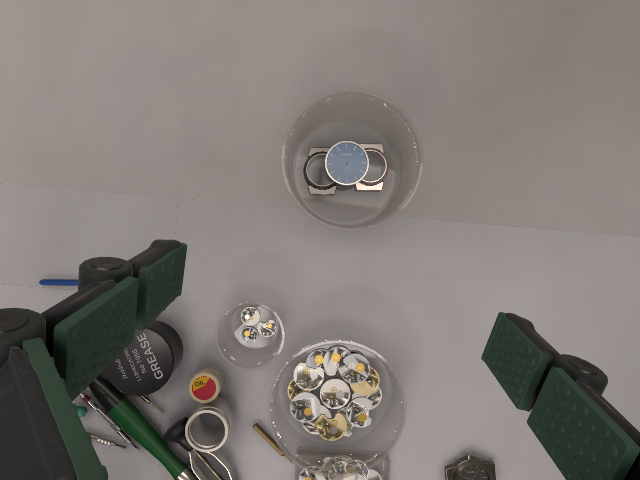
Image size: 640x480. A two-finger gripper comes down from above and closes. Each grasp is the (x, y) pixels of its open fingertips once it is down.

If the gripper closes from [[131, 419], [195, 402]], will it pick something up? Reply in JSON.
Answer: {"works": false, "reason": "finger_hits_object"}

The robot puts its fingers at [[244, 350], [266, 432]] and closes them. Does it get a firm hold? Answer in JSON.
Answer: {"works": false, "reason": "misses"}

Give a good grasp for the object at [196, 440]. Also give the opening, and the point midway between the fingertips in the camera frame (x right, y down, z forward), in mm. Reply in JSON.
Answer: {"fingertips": [[181, 432], [242, 379]], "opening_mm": 72, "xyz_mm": [-97, 149, 340]}

